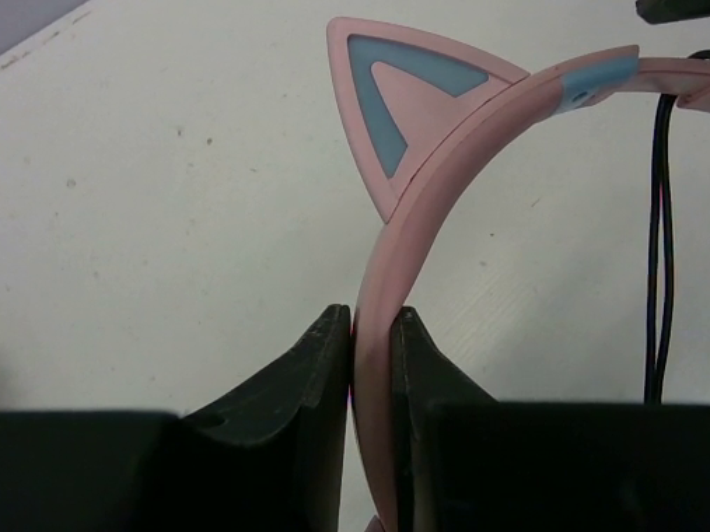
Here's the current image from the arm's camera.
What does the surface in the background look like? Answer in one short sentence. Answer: It is a plain, whitish surface with small dark specks and marks.
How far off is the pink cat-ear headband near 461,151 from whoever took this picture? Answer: 0.127 m
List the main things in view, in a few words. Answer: Black gripper fingers, pink cat-ear headband, black cable, pale surface
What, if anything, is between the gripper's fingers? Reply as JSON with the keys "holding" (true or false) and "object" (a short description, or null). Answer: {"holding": true, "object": "pink curved band with a cat ear"}
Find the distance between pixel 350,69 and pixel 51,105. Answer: 0.422 m
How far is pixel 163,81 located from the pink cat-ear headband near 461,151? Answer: 0.402 m
